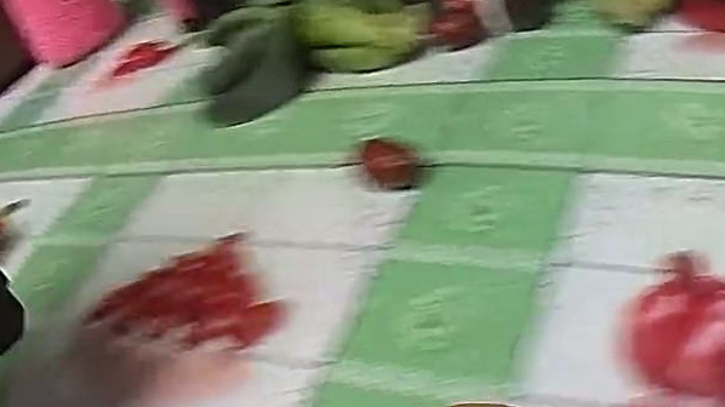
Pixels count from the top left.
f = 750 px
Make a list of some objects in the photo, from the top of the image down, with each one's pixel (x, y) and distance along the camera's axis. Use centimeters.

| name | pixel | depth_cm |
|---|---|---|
| dark red fruit | [456, 26] | 33.4 |
| dark red fruit | [387, 164] | 26.3 |

